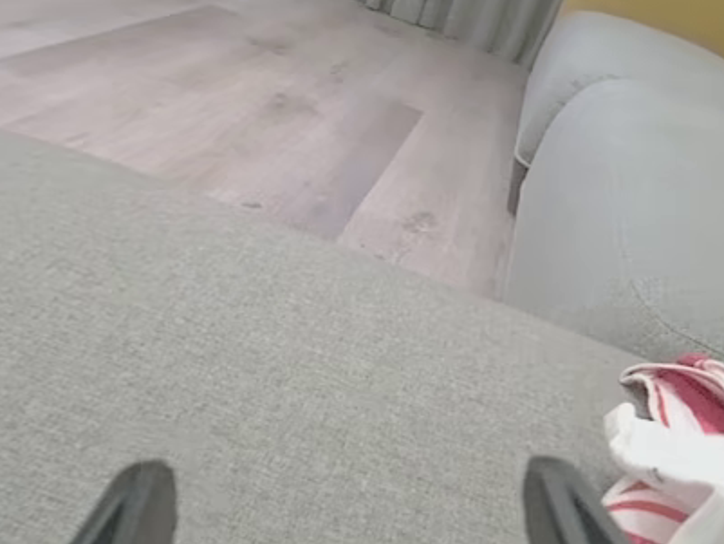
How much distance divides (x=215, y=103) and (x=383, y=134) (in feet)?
1.36

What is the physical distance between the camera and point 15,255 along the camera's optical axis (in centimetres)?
33.1

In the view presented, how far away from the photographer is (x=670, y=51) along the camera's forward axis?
217.5 cm

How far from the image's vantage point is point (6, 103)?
1.51 meters

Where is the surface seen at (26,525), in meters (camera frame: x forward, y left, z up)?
(0.208, 0.083, -0.062)

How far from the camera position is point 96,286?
326mm

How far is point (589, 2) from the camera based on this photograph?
2.80m

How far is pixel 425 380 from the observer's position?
334 mm

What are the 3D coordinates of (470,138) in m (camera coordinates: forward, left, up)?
(2.331, -0.273, 0.332)

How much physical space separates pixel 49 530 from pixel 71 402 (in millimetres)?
55

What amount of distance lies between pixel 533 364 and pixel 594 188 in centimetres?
62.2

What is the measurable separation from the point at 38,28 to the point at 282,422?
6.113 feet

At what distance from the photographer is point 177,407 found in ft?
0.88

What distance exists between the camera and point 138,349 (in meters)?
0.29

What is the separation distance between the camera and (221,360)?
30.1 cm

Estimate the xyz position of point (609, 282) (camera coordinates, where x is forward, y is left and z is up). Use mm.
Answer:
(706, -194, -10)
